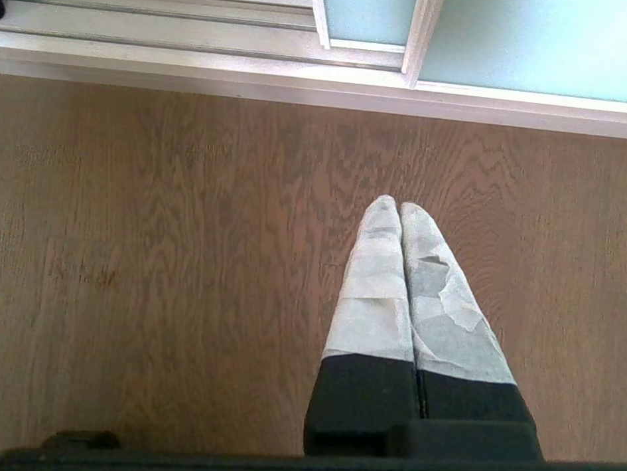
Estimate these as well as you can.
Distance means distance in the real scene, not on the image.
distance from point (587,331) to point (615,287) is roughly 3.1 inches
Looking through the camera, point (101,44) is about 22.9 inches away.
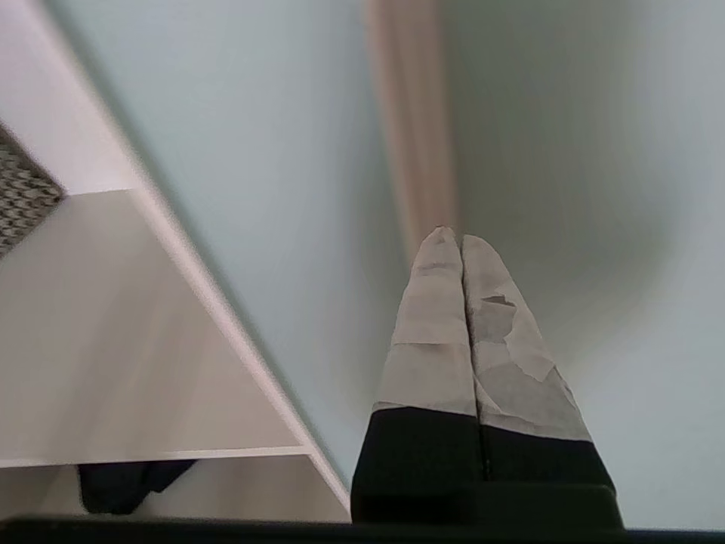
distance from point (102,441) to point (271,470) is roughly 19.0 inches
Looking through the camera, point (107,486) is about 35.7 inches away.
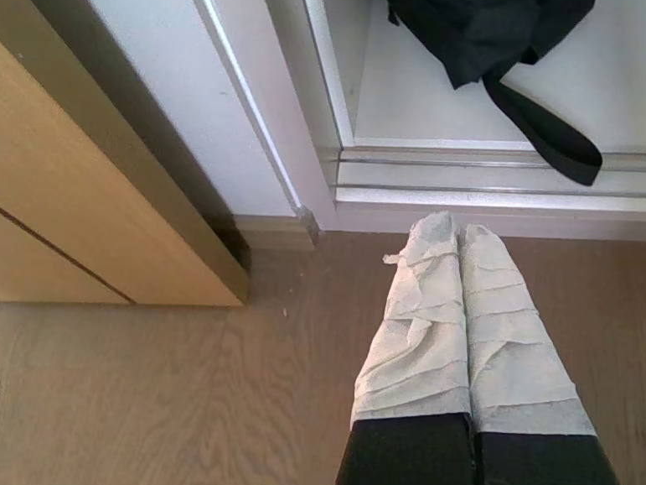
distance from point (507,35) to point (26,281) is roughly 28.4 inches
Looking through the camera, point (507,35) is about 27.9 inches away.
